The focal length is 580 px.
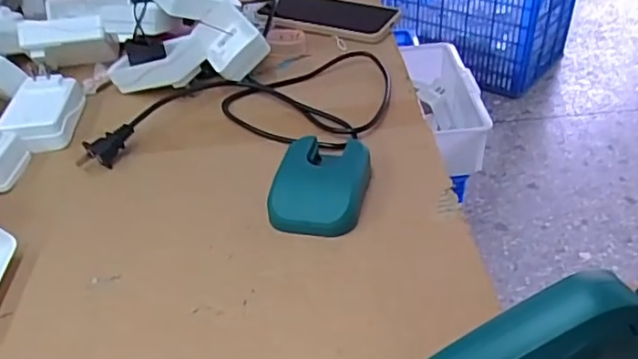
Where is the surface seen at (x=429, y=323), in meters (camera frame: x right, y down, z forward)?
(0.067, 0.088, 0.347)

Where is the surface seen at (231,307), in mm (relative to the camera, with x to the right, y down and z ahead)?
(-56, 82, 370)

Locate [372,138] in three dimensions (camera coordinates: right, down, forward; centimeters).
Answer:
(4.6, -3.5, 50.4)

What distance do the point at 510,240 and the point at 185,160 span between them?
44.79 inches

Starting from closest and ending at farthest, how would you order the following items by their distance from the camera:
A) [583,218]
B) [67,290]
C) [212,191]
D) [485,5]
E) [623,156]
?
[67,290] → [212,191] → [583,218] → [623,156] → [485,5]

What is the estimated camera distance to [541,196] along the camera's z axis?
1.571 m

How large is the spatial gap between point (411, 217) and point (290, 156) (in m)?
0.105

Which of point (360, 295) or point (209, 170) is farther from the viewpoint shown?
point (209, 170)

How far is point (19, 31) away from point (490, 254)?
43.82 inches

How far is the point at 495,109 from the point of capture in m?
1.936

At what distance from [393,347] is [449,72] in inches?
33.29

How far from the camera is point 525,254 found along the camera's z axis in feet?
4.617

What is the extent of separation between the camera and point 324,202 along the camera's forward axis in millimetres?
421

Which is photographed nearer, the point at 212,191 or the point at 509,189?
the point at 212,191

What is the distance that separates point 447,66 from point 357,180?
2.404ft

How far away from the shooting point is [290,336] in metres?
0.348

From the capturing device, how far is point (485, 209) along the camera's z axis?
1544 millimetres

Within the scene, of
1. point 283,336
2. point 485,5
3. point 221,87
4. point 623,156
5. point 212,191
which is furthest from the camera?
point 485,5

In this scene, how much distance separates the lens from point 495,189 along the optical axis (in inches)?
63.45

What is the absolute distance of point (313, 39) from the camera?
65.9 cm

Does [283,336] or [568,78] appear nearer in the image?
[283,336]

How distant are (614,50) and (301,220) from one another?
2.232m

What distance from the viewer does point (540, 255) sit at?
140.1 centimetres
